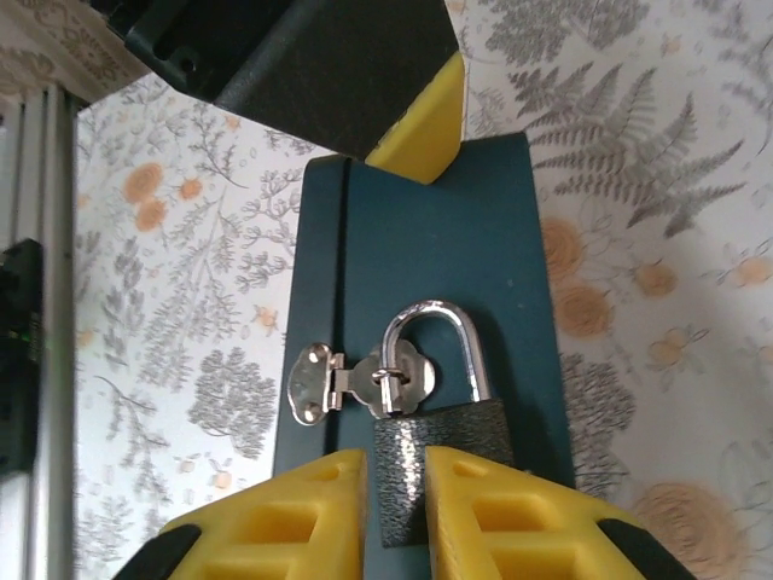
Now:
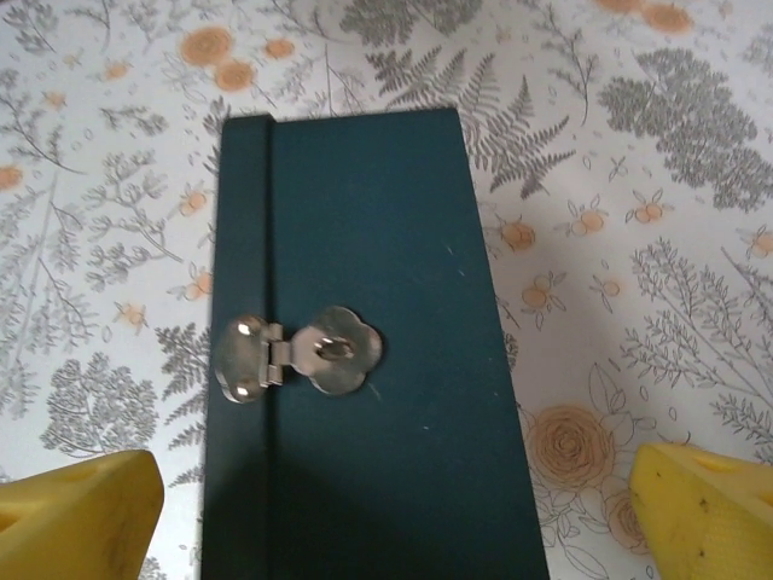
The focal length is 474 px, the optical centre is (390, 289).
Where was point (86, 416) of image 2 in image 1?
[221, 401]
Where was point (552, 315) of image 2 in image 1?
[684, 377]
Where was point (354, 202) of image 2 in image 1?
[437, 257]
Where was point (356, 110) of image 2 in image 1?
[491, 133]
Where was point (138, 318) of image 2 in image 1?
[270, 321]
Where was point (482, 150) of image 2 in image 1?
[625, 179]
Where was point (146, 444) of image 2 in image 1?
[264, 435]
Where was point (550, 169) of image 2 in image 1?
[708, 204]
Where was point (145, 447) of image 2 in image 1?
[263, 437]
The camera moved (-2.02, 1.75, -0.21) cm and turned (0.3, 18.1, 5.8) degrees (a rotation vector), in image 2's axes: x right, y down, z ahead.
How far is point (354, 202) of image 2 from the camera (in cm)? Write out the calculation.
Same point in image 1: (437, 257)
Lens distortion: small
Corrected for the turn = (437, 257) rotated by (-0.3, -18.1, -5.8) degrees = (282, 262)
Parallax in x = 282 − 354 = -72 px
Pixels from centre = 282 − 390 = -108 px
Depth = (focal length × move right − pixels from centre × move ahead) / parallax = (474 × (-2.02) − (-108) × (-0.21)) / (-72) = (-957.48 − 22.68) / (-72) = -980.16 / (-72) = 13.6 cm
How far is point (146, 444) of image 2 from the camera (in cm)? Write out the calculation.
Same point in image 1: (264, 435)
Lens distortion: small
Corrected for the turn = (264, 435) rotated by (-0.3, -18.1, -5.8) degrees = (101, 481)
Parallax in x = 101 − 146 = -45 px
Pixels from centre = 101 − 390 = -289 px
Depth = (focal length × move right − pixels from centre × move ahead) / parallax = (474 × (-2.02) − (-289) × (-0.21)) / (-45) = (-957.48 − 60.69) / (-45) = -1018.17 / (-45) = 22.6 cm
